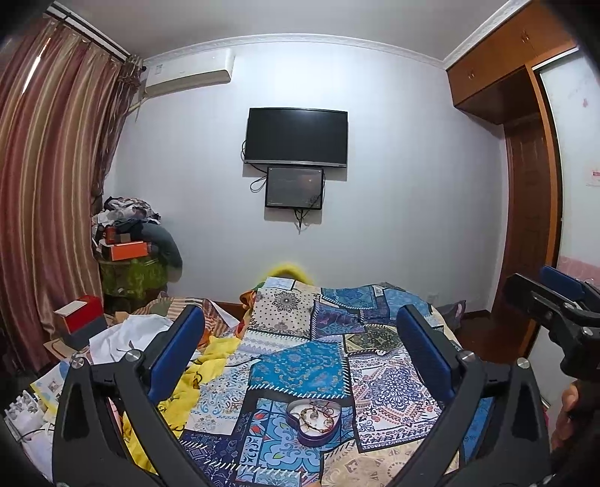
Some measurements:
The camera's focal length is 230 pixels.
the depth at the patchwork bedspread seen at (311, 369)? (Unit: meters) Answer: 0.48 meters
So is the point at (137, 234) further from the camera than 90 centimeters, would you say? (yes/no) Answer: yes
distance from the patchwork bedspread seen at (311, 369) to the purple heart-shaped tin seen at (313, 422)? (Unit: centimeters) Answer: 17 centimeters
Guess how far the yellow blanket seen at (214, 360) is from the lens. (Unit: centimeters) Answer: 55 centimeters
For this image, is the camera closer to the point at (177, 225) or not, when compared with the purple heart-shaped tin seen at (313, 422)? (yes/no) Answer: no
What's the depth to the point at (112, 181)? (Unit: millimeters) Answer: 1581 millimeters
